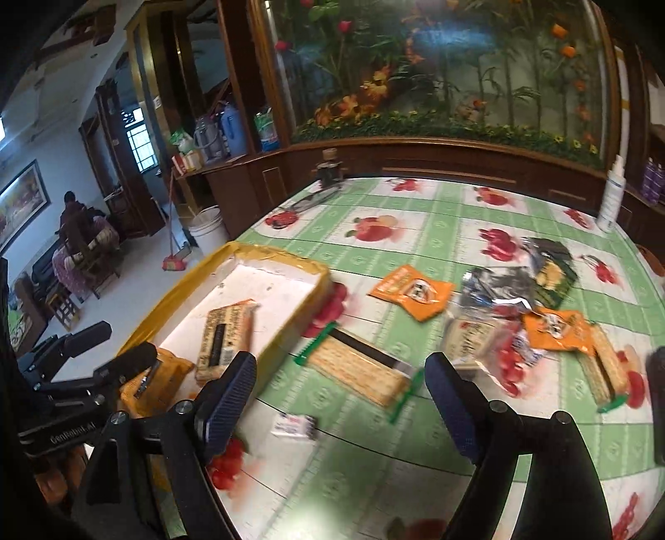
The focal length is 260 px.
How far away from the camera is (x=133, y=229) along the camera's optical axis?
9.510ft

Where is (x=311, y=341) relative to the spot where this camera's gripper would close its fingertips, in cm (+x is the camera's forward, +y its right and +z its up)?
(11.2, -2.7, -1.6)

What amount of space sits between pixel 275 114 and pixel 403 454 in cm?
152.7

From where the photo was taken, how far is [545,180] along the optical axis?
2.686 ft

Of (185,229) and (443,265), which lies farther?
(185,229)

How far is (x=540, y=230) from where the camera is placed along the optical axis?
0.338 m

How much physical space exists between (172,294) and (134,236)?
407.3cm

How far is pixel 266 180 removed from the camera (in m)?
1.380

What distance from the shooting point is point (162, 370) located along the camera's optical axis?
0.230 meters

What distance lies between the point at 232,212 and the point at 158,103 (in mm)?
1171

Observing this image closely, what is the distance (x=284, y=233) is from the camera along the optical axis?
44.9cm

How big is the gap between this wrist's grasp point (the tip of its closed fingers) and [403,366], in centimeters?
9.4

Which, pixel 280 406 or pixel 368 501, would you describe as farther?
pixel 280 406

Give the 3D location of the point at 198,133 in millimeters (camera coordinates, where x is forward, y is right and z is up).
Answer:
(1248, -904, 980)

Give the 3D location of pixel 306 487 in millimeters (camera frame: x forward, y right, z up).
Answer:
(151, -25, -155)

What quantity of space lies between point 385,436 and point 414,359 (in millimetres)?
78

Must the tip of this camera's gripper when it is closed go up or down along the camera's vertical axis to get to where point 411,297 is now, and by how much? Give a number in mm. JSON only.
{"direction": "up", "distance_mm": 25}

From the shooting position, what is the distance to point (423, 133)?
1011 mm

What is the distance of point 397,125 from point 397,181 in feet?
2.446

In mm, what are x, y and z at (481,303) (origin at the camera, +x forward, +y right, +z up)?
(231, 144, -17)

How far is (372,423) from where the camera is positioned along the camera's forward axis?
0.613 feet

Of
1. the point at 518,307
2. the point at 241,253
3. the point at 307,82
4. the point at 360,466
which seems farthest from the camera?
the point at 307,82

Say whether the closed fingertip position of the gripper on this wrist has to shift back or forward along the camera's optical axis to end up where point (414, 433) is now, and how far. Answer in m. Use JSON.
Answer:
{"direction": "forward", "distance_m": 0.043}

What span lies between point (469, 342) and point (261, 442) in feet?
0.632

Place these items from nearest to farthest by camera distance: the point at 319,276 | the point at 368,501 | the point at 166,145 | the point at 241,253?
the point at 368,501 < the point at 319,276 < the point at 241,253 < the point at 166,145

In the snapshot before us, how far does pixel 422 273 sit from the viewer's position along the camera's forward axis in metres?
0.309
